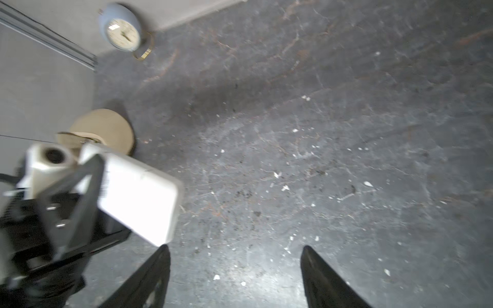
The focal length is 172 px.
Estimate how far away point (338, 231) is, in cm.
24.7
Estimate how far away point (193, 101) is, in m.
0.380
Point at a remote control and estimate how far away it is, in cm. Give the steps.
Pixel: (139, 197)
Edge pixels: (115, 219), (143, 163)
Apparent size = √((143 - 115)² + (219 - 163)²) = 63 px
Physical size ≈ 5.5 cm
Distance = focal length · physical size / apparent size = 172 · 5.5 / 63 = 15.0 cm
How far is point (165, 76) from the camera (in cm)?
42.3
